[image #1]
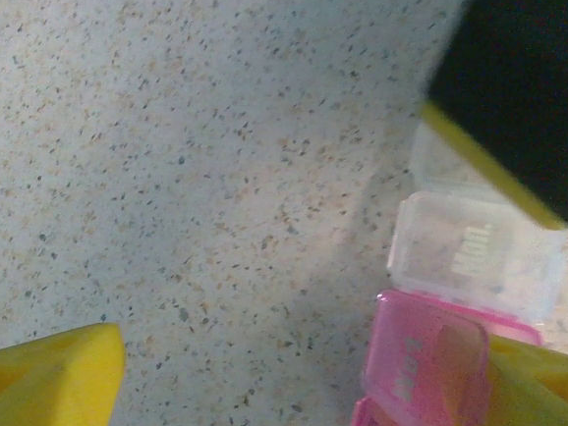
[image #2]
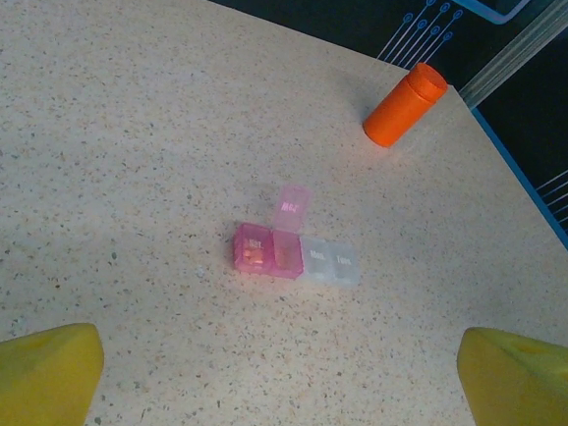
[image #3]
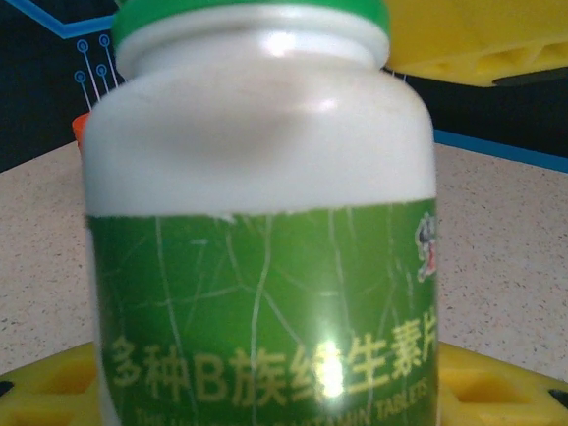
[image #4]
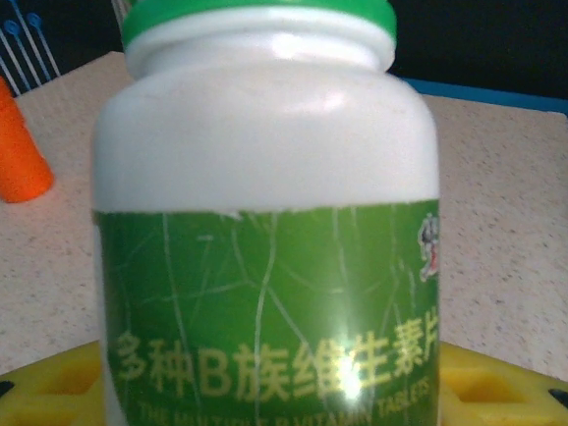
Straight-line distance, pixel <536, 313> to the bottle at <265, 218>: 27 centimeters.
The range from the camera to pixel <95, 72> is 60 centimeters.
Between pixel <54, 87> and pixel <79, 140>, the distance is 19 centimeters.
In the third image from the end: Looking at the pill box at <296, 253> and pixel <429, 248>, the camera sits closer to the pill box at <296, 253>.
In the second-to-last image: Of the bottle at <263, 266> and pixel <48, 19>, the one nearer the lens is the bottle at <263, 266>.
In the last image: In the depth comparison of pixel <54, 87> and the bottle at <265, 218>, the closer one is the bottle at <265, 218>.
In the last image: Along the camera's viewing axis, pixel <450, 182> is 36 centimeters out.
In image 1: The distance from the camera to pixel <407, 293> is 11 centimeters.
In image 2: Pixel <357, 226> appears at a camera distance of 42 centimeters.
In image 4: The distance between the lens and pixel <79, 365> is 7 centimeters.
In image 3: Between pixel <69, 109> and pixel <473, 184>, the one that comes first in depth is pixel <473, 184>.
